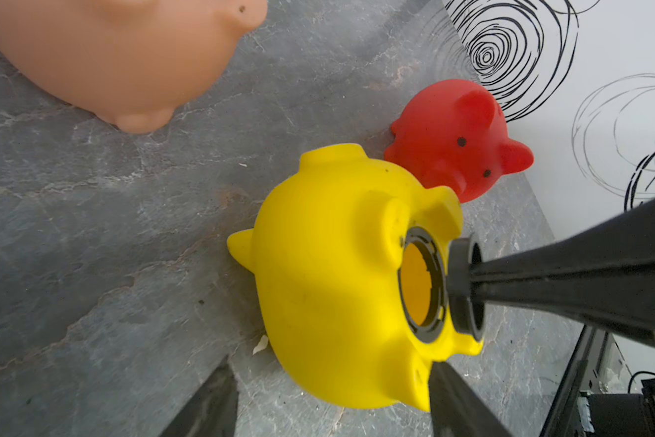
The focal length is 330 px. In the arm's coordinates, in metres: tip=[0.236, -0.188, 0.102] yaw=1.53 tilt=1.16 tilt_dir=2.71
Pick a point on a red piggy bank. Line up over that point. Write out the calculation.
Red piggy bank: pixel (451, 146)
Spot straight below the gripper: (197, 385)
Error right in the picture ≈ 0.153 m
Error up in the picture ≈ 0.164 m
Picture right, in the arm's axes = (cos(yaw), sin(yaw)) = (cos(1.53), sin(1.53)) = (0.041, 0.999)
Picture up, in the arm's axes = (-sin(yaw), cos(yaw)) = (-0.999, 0.041)
Move = error right · picture right + error up · picture up = 0.153 · (0.041, 0.999) + 0.164 · (-0.999, 0.041) = (-0.158, 0.160) m
Goal = tip + move = (0.236, -0.188) + (-0.158, 0.160) = (0.078, -0.028) m
Length of the move = √((-0.158)² + 0.160²) = 0.225 m
Lined up already (within 0.02 m)? 0.225 ≥ 0.02, so no
